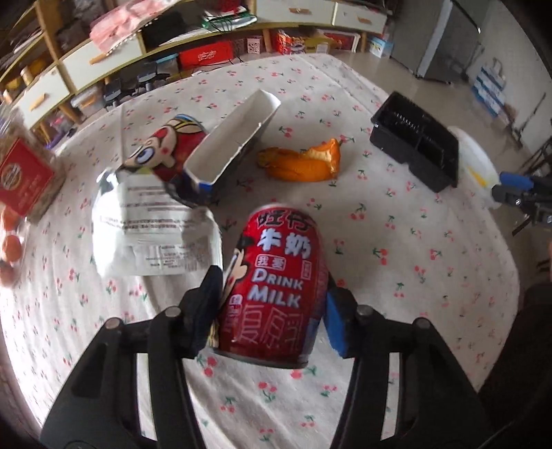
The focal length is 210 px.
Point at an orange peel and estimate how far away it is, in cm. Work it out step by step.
Position in the image: (303, 162)
Endpoints: (265, 169), (340, 157)
Size in pixels = √((340 - 265)² + (169 - 157)²) = 76 px
Real size ≈ 6.5 cm
Distance from the camera = focal length · real size / size in pixels = 210 · 6.5 / 76 = 18.0 cm
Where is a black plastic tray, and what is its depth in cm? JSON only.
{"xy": [417, 142], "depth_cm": 18.2}
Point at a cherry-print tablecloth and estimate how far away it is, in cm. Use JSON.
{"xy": [396, 241], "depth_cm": 16.1}
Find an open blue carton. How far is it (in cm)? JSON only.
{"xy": [230, 151], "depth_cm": 12.4}
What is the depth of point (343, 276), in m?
0.149
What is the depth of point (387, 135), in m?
0.175
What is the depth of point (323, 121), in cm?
21.8
